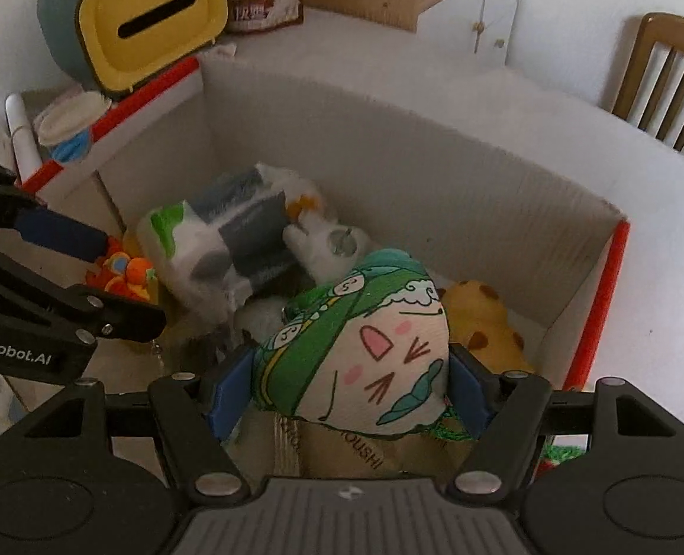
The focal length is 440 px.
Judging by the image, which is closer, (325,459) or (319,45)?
(325,459)

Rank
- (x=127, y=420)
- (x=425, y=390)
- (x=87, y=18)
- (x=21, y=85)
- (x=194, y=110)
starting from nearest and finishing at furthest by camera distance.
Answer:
1. (x=127, y=420)
2. (x=425, y=390)
3. (x=194, y=110)
4. (x=87, y=18)
5. (x=21, y=85)

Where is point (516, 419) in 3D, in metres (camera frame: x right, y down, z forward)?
(0.032, 0.027, 0.075)

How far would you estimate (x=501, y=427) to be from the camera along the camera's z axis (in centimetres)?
7.3

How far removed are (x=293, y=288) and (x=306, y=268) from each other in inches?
0.79

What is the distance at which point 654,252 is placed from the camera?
0.290 m

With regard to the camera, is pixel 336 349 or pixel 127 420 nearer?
pixel 127 420

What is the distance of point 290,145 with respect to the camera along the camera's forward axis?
27.5cm

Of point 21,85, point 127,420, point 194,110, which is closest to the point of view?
point 127,420

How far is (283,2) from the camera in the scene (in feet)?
1.495

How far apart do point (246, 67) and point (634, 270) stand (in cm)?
30.8

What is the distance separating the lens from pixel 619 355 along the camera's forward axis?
0.247 meters

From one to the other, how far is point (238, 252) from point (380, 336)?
143mm

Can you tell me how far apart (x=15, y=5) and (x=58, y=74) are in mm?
124

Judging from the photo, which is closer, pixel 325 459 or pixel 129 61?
pixel 325 459

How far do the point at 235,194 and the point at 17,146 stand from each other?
1.008 ft

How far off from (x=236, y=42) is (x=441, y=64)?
24.6 cm

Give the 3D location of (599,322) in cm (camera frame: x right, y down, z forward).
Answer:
(9.6, 1.8, 14.7)

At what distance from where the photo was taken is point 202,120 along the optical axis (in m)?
0.292

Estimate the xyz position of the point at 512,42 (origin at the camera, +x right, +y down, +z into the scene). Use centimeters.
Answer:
(44.1, -60.0, 96.4)

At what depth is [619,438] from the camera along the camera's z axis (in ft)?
0.204

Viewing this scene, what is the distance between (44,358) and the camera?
108mm

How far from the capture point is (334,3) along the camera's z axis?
0.511m
